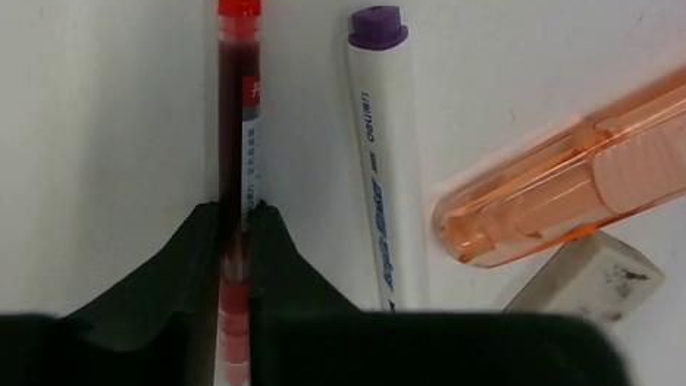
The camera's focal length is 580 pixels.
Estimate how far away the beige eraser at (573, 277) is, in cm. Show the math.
Actual size ≈ 2.3 cm
Opposite edges: (555, 252), (607, 323)
Size in pixels = √((607 - 555)² + (323 - 252)²) = 88 px
Distance from the camera = focal length · actual size / size in pixels = 580 · 2.3 / 88 = 15.2 cm
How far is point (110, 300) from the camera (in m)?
0.085
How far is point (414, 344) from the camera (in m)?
0.033
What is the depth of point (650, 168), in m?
0.128
